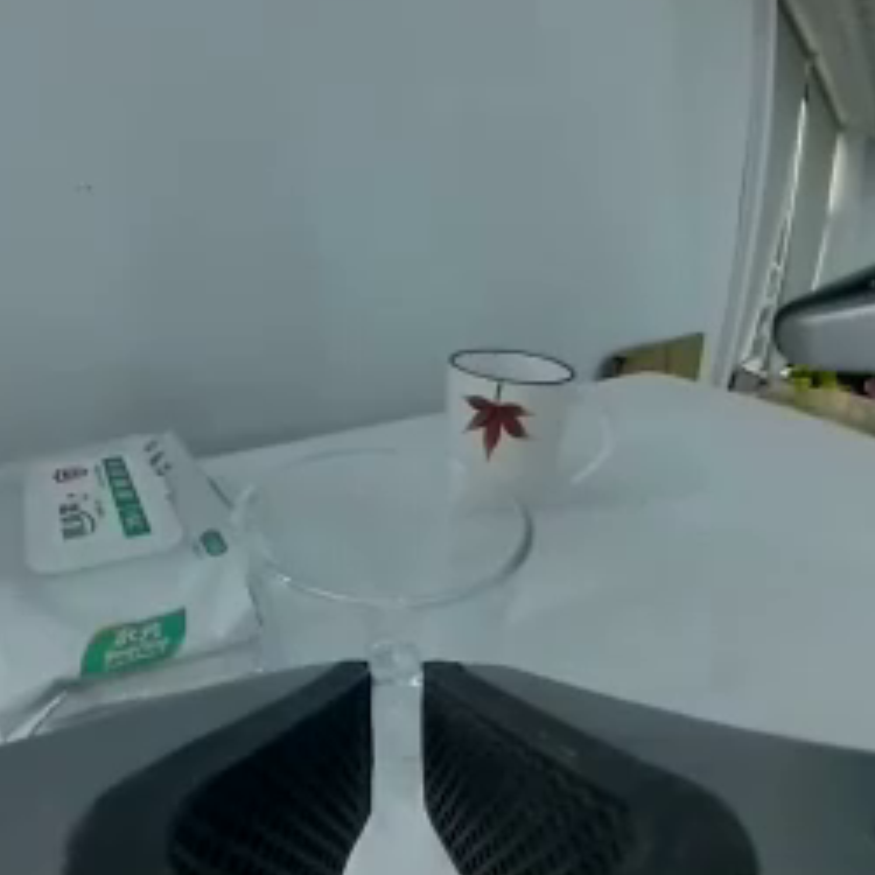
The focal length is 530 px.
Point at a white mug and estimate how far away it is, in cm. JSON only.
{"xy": [509, 404], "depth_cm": 29.1}
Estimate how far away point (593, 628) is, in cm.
23.9
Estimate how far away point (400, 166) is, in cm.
56.0
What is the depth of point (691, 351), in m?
1.308
